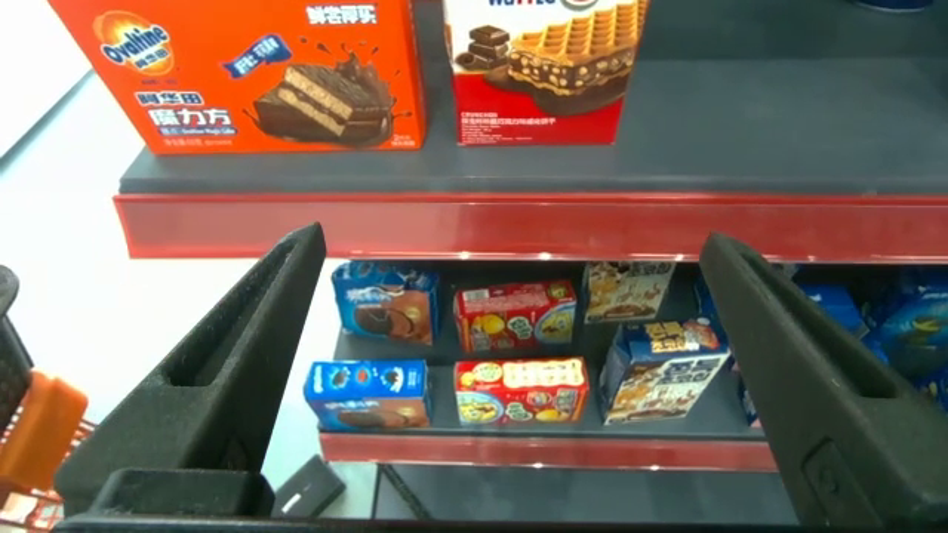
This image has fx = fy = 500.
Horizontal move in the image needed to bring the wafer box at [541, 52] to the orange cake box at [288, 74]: left.
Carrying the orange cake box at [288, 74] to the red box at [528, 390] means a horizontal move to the right in the frame.
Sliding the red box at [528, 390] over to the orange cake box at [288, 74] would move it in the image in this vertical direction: up.
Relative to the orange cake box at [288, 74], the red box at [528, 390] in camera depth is farther.
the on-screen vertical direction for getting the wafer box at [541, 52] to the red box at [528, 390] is down
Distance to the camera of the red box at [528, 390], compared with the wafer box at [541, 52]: farther.
